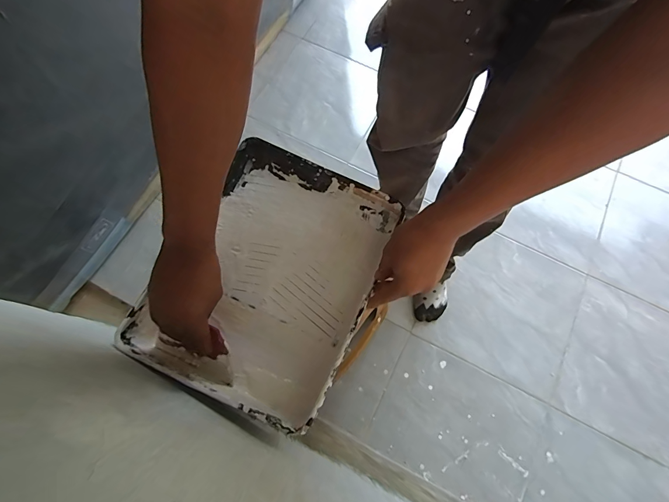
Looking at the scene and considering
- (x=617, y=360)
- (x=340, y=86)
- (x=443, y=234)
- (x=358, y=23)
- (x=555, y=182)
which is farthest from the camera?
(x=358, y=23)

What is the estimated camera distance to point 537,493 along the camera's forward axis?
2.691ft

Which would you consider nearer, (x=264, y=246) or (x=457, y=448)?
(x=264, y=246)

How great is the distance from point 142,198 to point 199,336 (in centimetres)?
73.3

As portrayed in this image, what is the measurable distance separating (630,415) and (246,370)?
3.262 ft

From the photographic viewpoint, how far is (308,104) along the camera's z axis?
1.17 meters

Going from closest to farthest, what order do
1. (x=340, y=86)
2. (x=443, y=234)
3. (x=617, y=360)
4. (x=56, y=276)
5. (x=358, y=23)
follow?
(x=443, y=234) < (x=56, y=276) < (x=617, y=360) < (x=340, y=86) < (x=358, y=23)

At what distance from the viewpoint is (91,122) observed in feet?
2.34

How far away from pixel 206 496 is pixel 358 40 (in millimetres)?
2139

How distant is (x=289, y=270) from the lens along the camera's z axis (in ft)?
1.71

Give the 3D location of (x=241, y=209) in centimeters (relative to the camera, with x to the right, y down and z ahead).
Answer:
(-14.2, -6.3, 53.3)

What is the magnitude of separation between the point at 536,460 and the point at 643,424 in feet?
0.97

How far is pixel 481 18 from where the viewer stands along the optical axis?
448mm

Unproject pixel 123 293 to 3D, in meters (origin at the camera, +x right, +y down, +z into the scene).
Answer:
(-0.569, 0.116, 0.936)

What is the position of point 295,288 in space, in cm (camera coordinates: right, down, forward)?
(-5.9, 5.6, 51.6)

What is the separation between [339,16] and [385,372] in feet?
4.33

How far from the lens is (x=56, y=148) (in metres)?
0.67

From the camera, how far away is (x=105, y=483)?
0.18m

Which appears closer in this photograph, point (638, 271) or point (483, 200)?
point (483, 200)

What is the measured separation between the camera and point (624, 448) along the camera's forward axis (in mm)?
862

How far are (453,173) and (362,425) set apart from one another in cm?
64.1

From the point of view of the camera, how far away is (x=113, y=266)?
95.9cm

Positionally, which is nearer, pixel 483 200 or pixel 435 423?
pixel 483 200
